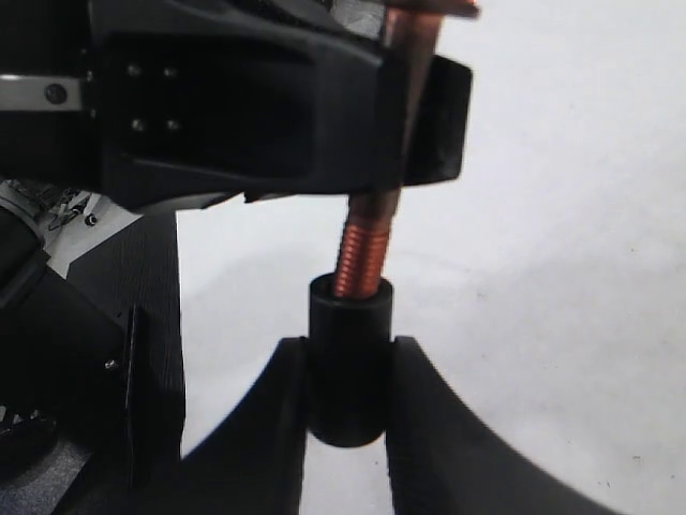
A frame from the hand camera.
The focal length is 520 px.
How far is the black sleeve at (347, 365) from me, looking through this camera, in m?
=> 0.103 m
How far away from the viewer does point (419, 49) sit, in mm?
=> 86 mm
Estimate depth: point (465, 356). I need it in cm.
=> 27.3 cm
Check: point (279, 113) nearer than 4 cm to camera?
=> No
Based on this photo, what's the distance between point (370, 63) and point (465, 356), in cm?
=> 22.0 cm
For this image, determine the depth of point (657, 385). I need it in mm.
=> 220 mm
